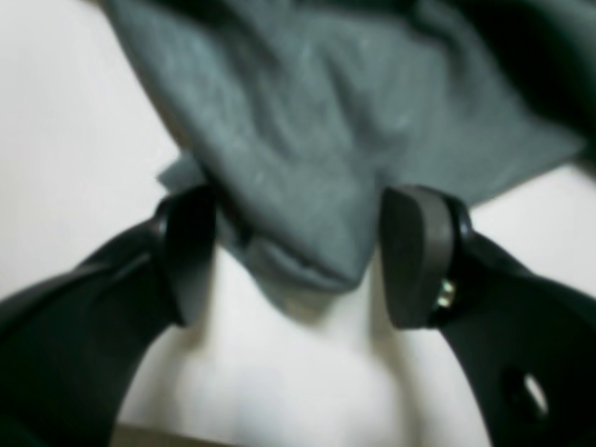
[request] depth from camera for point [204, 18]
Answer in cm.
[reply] 12.8
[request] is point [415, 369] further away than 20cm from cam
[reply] no
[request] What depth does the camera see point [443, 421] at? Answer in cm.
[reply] 12.9
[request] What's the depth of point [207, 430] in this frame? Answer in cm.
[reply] 14.0
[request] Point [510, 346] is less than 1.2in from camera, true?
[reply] no
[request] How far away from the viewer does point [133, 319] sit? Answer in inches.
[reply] 3.0
